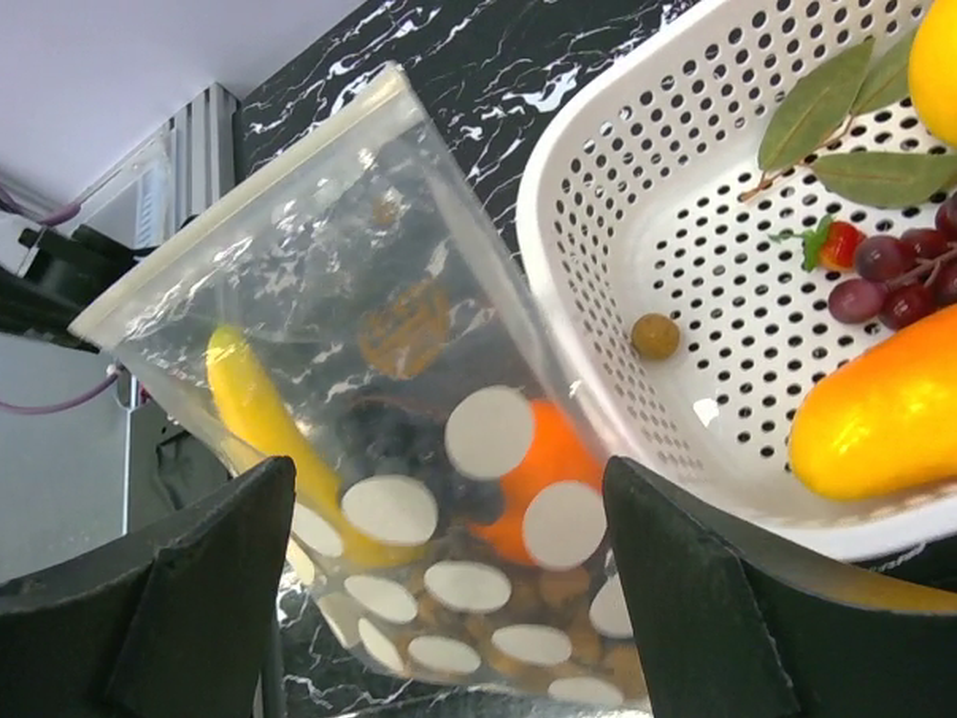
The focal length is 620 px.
Swinging the camera to the left, is the orange-yellow fruit located at (873,432) lost from view later or earlier than the middle of the current shot? -> Earlier.
If a vertical crop line were drawn between the yellow toy banana and the orange-yellow fruit located at (873,432), which side, right or left, should you keep to retain the orange-yellow fruit located at (873,432)? -> Right.
If I pad the canvas so the yellow toy banana ends up centred, which side needs no padding, right or left? -> Right.
